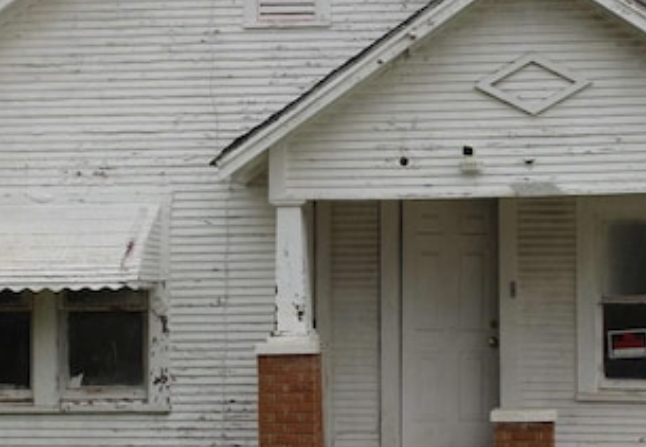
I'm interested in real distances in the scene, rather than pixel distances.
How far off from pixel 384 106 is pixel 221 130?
6.94 ft

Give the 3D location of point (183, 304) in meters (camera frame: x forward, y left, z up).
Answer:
(13.58, 1.26, -0.73)

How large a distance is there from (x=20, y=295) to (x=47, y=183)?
1055 millimetres

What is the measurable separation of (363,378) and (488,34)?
3.70 m

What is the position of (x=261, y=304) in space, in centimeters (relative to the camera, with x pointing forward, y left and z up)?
(1351, 55, -73)

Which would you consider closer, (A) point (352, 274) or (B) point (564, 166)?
(B) point (564, 166)

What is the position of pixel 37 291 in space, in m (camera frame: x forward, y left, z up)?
(13.04, 2.46, -0.59)

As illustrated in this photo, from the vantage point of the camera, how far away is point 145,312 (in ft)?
44.9

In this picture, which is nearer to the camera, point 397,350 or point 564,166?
point 564,166

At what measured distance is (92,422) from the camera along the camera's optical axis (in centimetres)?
1360

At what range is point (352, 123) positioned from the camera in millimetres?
12058

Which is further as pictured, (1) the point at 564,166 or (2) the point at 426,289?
(2) the point at 426,289

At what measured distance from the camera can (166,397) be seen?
1355 cm

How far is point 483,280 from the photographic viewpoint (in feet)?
46.0

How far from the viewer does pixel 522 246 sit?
45.2ft

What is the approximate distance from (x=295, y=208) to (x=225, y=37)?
88.8 inches

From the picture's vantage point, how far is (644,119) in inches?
459

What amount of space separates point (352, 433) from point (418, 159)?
3.17 metres

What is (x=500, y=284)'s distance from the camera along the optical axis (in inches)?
542

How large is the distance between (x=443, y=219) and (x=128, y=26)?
3.42m

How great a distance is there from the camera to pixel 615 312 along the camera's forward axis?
13594 millimetres
